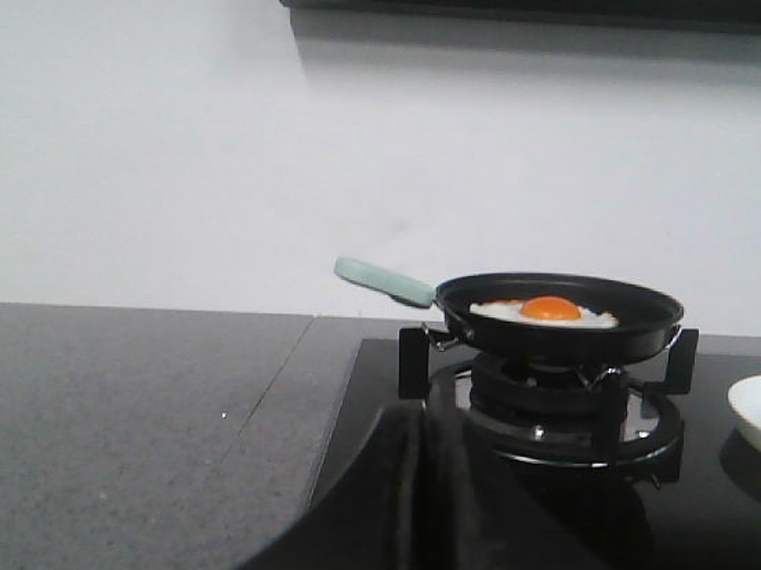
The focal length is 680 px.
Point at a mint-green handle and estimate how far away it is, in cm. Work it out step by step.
Pixel: (403, 289)
Edge pixels: (336, 264), (432, 299)
Size in pixels = sqrt((432 - 336)**2 + (299 - 264)**2) = 102 px
Actual size ~ 6.2 cm
Depth = focal length * actual size / size in pixels = 680 * 6.2 / 102 = 41.3 cm
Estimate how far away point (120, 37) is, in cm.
68.0
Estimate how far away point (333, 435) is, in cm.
43.9
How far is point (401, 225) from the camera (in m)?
0.733
